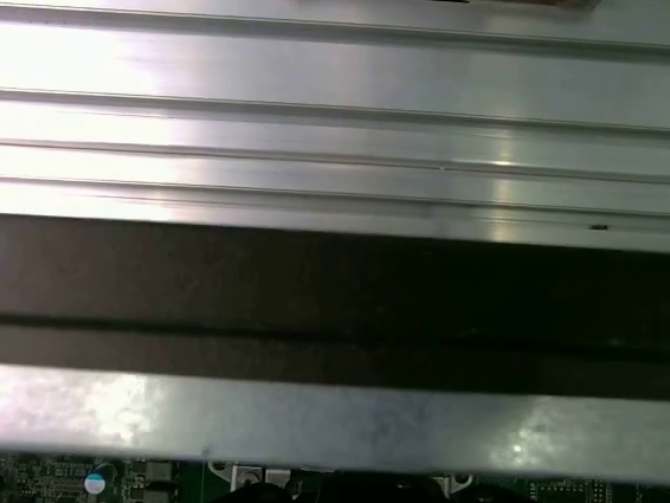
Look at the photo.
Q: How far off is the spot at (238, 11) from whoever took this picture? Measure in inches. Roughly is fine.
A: 9
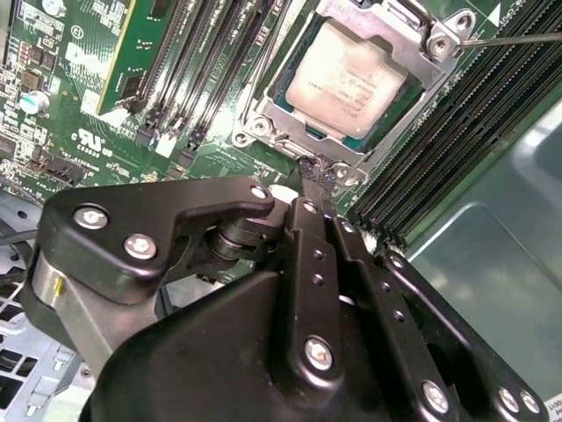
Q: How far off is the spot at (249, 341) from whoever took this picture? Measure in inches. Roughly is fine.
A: 3
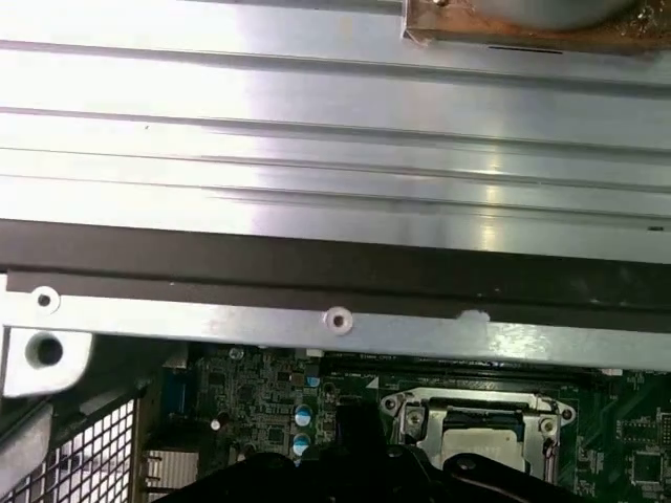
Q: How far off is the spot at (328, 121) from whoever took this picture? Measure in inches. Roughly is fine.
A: 10
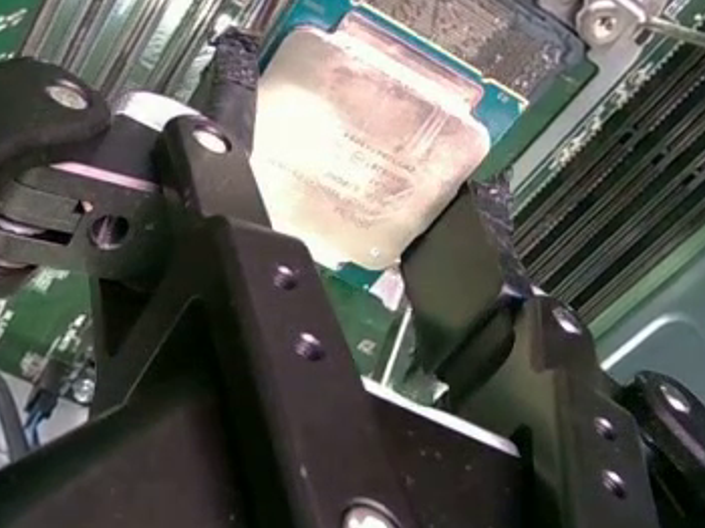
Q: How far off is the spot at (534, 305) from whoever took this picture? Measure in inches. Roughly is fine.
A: 5
